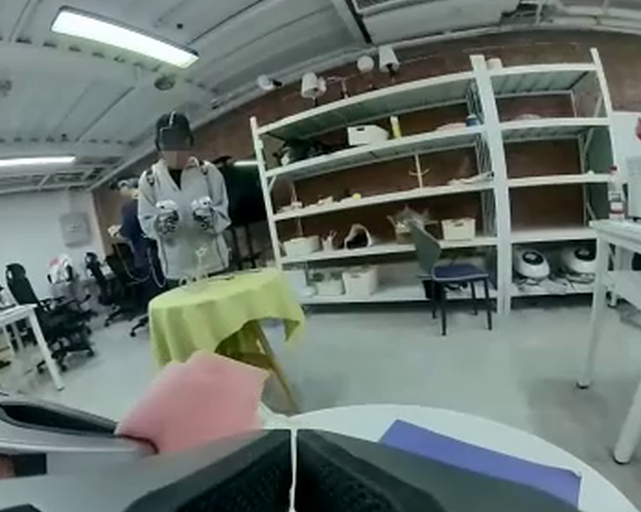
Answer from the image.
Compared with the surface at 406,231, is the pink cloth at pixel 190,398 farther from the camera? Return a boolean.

false

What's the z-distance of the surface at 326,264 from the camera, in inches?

Somewhere near 120.9 in.

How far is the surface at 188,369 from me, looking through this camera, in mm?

That's 150 mm.

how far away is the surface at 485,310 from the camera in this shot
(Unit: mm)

The surface at 485,310 sits about 2081 mm away.

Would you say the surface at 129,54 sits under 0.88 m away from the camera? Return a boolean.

false

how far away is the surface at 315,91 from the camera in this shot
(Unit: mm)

Roughly 2322 mm.

